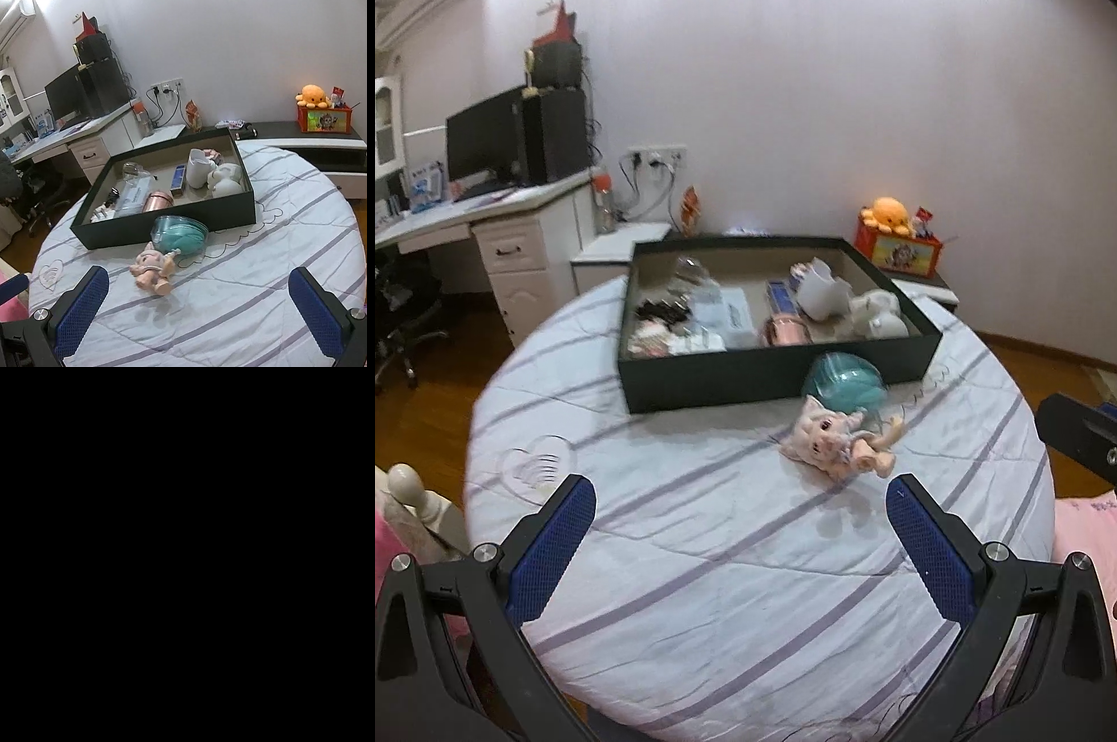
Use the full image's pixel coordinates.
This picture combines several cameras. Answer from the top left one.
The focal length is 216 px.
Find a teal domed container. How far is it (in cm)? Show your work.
Pixel: (181, 236)
Endpoints: (151, 232), (207, 240)
Apparent size = √((207 - 151)² + (240 - 232)²) = 57 px
Real size ≈ 6.9 cm
Depth = focal length · real size / apparent size = 216 · 6.9 / 57 = 26.1 cm
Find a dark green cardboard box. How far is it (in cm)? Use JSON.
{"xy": [224, 216], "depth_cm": 27.2}
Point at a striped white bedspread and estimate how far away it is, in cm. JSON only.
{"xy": [201, 335], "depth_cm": 18.5}
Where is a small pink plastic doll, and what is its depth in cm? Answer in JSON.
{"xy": [153, 270], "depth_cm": 21.8}
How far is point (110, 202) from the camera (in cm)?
35.1
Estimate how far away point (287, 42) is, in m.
0.906
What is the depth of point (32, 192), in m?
1.466
